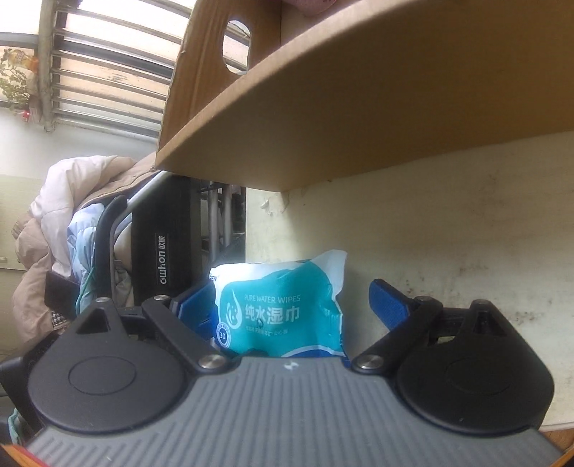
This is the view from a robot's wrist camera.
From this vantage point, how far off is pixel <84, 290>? Around 34.2 cm.
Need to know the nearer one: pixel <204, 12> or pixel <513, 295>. Pixel <513, 295>.
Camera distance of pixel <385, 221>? Around 17.7 cm.
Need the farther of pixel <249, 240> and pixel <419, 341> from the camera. Pixel <249, 240>.
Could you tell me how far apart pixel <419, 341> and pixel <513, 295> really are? Around 9.6 cm.
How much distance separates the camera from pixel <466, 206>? Around 13.6 cm.
